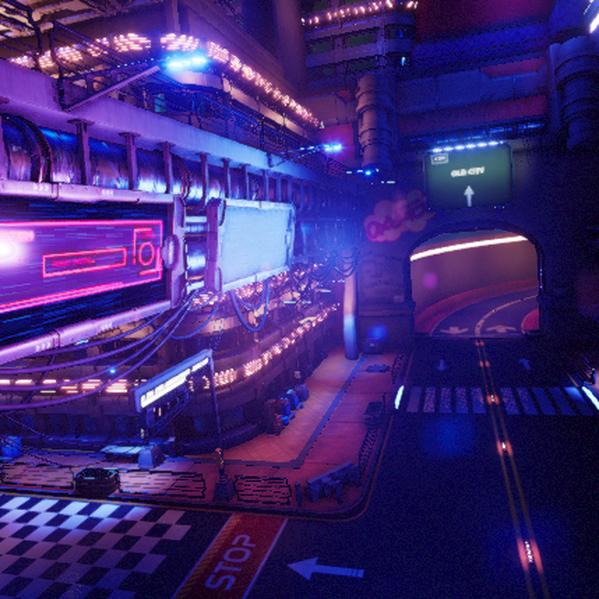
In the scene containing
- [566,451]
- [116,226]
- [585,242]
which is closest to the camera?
[116,226]

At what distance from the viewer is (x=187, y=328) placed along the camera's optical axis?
25.9 metres

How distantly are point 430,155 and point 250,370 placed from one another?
25681mm

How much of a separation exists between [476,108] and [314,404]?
30482mm

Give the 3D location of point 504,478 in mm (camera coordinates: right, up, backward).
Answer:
(9849, -8459, -21080)

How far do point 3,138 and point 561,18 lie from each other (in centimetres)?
4826

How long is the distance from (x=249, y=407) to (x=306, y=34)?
145 feet

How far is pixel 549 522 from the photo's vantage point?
700 inches

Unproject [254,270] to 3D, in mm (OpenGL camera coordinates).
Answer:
(-1690, 1215, -17764)

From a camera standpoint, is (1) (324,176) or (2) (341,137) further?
(2) (341,137)

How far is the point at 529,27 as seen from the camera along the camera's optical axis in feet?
142

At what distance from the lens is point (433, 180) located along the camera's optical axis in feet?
129

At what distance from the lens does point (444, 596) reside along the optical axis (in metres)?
15.2

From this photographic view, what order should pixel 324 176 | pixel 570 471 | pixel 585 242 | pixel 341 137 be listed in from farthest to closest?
pixel 341 137
pixel 585 242
pixel 324 176
pixel 570 471

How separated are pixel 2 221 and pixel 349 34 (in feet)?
171

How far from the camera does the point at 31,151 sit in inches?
352

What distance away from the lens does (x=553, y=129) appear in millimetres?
35830

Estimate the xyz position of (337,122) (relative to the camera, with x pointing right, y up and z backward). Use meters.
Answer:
(3.90, 17.93, -43.73)

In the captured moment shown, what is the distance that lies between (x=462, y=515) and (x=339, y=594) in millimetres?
6318

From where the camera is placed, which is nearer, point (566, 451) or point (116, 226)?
point (116, 226)

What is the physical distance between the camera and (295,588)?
16535 mm

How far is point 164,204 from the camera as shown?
38.6 feet
